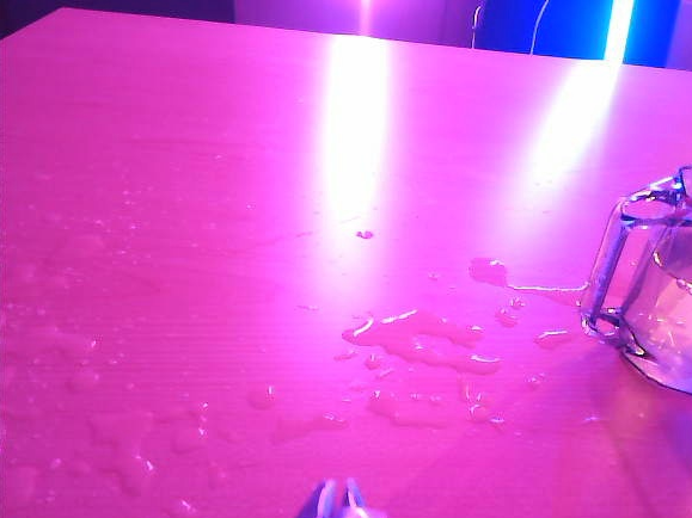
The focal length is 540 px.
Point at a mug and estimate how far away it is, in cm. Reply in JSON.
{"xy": [673, 297], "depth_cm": 26.7}
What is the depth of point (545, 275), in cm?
37.3
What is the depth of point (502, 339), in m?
0.32
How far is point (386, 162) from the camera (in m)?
0.49
